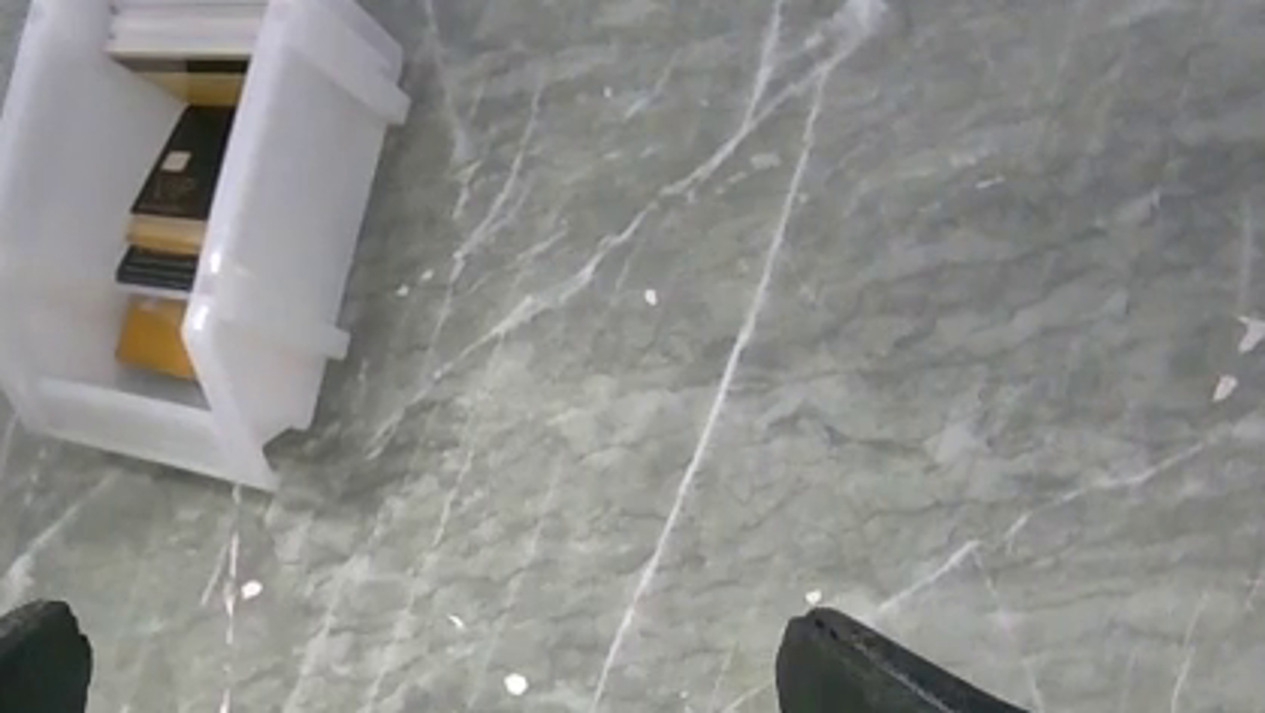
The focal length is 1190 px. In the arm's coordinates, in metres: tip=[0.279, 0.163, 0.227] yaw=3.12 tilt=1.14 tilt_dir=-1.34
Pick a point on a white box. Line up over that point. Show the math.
White box: at (40, 300)
Going straight down, the gripper lands at: (832, 674)
Gap right in the picture ≈ -0.268 m
Gap up in the picture ≈ 0.139 m
Picture right, in the arm's axes = (cos(yaw), sin(yaw)) = (cos(3.12), sin(3.12)) = (-1.000, 0.022)
Picture up, in the arm's axes = (-sin(yaw), cos(yaw)) = (-0.022, -1.000)
Move = gap right × picture right + gap up × picture up = -0.268 × (-1.000, 0.022) + 0.139 × (-0.022, -1.000) = (0.265, -0.145) m
New position = tip + move = (0.279, 0.163) + (0.265, -0.145) = (0.544, 0.018) m
Distance to move = √(0.265² + (-0.145)²) = 0.302 m
Lined up to begin with (within 0.02 m)? 0.302 ≥ 0.02, so no
